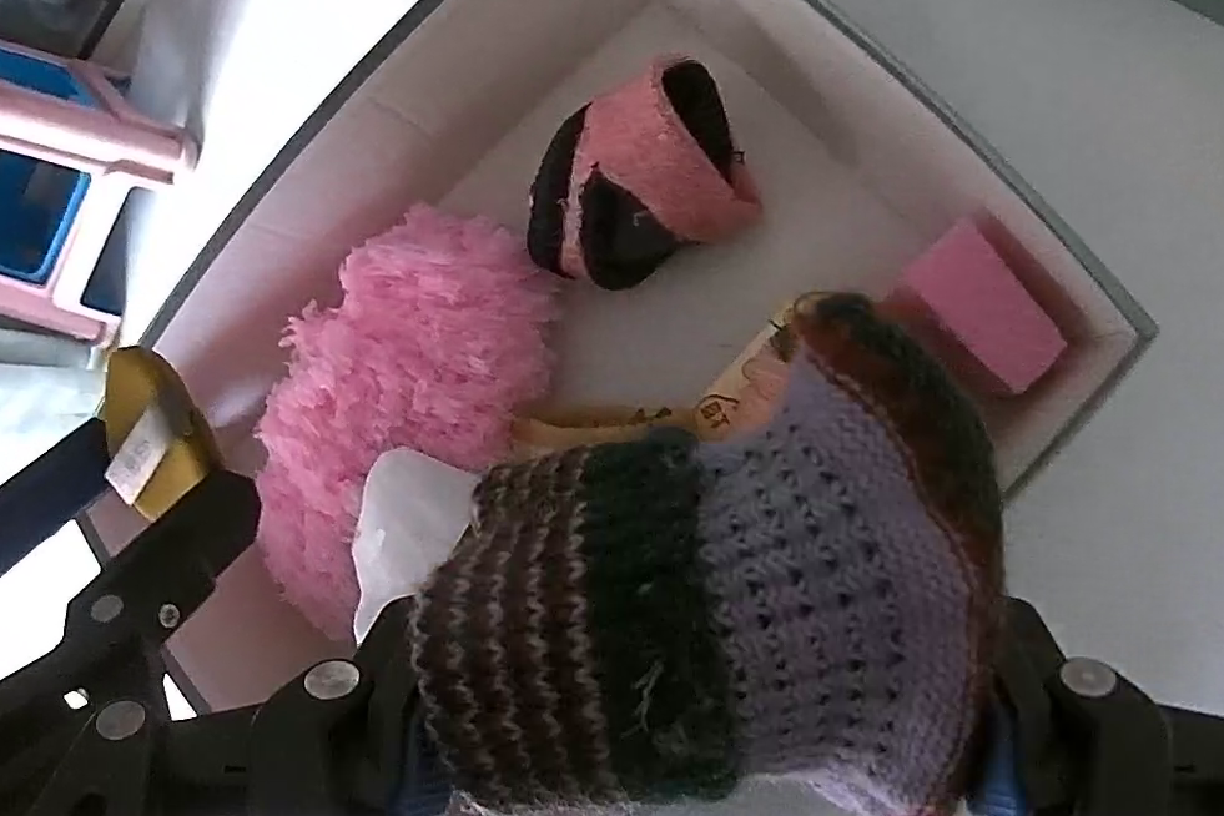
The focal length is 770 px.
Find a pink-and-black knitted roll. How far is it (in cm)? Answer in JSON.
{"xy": [644, 184], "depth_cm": 23.1}
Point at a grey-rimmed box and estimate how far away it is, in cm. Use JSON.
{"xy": [1124, 306], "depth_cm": 17.4}
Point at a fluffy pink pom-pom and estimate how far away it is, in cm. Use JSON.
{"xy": [413, 346], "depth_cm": 22.4}
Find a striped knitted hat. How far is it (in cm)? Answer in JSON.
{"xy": [726, 558], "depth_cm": 8.1}
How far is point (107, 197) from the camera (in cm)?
83.4
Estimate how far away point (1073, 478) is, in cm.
25.3
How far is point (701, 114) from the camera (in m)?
0.235
